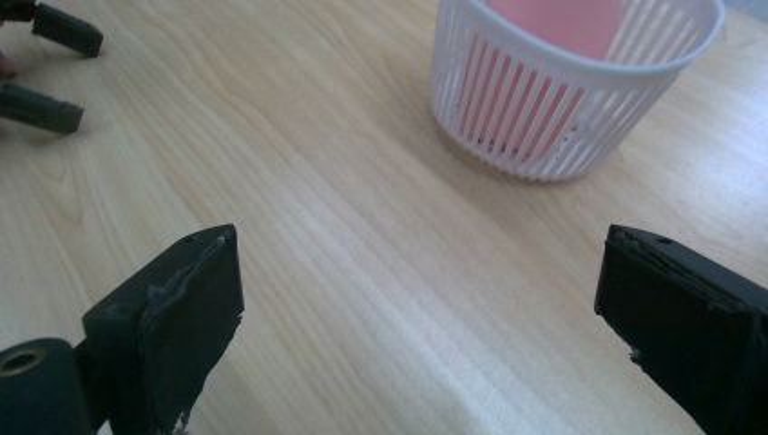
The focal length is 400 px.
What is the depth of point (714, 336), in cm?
6.4
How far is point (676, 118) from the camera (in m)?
0.266
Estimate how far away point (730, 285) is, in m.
0.065
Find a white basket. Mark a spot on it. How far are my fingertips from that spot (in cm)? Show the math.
Where the fingertips would meet: pixel (414, 240), depth ≈ 11.2 cm
White basket: pixel (540, 106), depth ≈ 18.5 cm
Ahead = object depth - fingertip depth = 18.5 - 11.2 = 7.3 cm
Right of the fingertips ≈ 6.5 cm
Down from the fingertips ≈ -5.9 cm
Total distance = sqrt(ahead^2 + right^2 + down^2) = sqrt(7.3^2 + 6.5^2 + (-5.9)^2) = 11.4 cm
